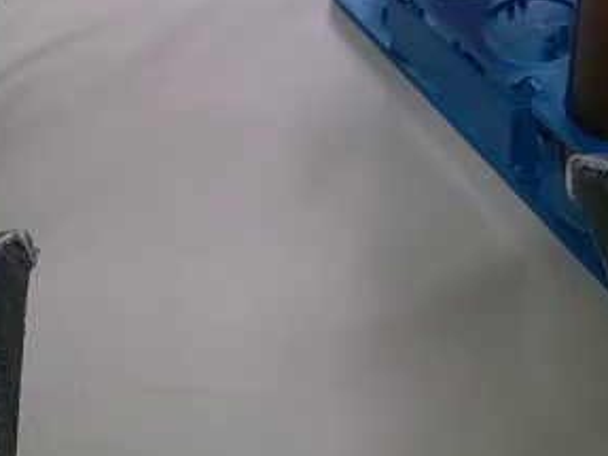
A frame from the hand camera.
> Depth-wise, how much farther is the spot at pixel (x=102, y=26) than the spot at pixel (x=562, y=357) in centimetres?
9.0 centimetres
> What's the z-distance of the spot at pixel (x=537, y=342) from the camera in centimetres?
24.0 centimetres
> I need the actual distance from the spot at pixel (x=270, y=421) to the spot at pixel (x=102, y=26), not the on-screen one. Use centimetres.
17.9 centimetres
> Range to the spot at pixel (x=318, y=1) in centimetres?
32.7 centimetres
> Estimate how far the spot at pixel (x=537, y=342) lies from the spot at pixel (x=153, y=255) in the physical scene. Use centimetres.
11.7 centimetres
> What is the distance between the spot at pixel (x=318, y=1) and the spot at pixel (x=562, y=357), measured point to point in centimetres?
16.6 centimetres
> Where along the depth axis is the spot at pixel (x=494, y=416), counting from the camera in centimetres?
22.8 centimetres
